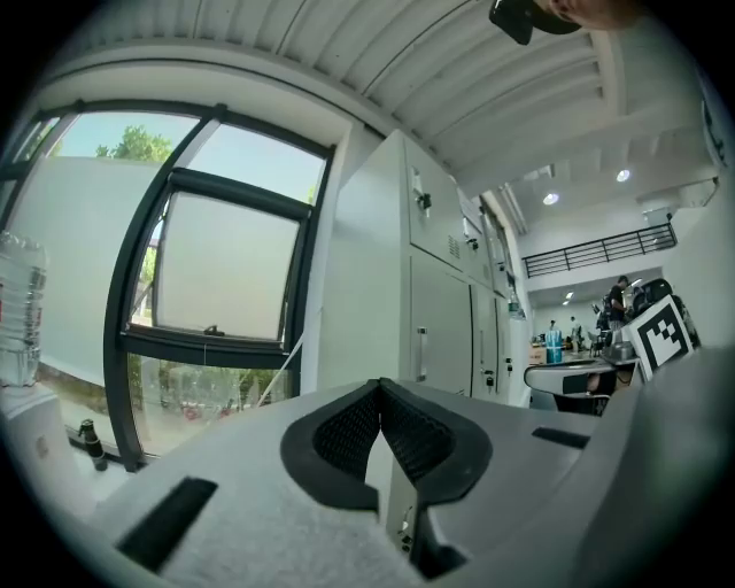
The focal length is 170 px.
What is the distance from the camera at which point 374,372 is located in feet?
1.10

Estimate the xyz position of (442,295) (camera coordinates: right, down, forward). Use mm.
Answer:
(173, 4, 405)

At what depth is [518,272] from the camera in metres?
4.39

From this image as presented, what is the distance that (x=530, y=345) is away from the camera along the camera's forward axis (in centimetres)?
93.9

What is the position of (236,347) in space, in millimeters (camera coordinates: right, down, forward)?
(-621, 245, 660)

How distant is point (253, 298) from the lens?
862 mm

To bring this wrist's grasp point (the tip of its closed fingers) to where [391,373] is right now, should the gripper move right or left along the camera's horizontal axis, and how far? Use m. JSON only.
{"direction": "right", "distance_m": 0.027}

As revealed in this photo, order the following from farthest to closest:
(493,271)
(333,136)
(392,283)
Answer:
(333,136)
(493,271)
(392,283)

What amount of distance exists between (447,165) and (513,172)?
26.82 inches

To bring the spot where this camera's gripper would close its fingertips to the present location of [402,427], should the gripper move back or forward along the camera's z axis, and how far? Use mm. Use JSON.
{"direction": "back", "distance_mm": 31}

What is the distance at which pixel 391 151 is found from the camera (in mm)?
437

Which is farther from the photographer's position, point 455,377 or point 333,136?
point 333,136

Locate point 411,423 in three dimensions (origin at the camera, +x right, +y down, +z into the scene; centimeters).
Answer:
(2.0, 6.4, 7.3)

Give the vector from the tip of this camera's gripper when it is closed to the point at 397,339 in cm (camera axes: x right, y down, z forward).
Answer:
(3.9, 2.7, 19.1)

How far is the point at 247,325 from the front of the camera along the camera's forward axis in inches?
32.94

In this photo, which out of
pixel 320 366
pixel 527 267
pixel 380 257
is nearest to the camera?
pixel 380 257

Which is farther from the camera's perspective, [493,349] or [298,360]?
[298,360]

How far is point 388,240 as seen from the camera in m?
0.37

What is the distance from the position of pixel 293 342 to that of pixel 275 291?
341 millimetres

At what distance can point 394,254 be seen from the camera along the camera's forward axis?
0.35 metres

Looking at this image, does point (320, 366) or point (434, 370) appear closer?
point (434, 370)

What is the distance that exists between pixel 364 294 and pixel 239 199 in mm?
940

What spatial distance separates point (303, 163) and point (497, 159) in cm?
176.6

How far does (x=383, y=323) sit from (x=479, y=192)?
6.481 ft

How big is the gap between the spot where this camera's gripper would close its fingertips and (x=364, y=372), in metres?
0.28

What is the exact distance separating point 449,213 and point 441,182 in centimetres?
13.5

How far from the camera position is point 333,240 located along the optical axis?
668 mm
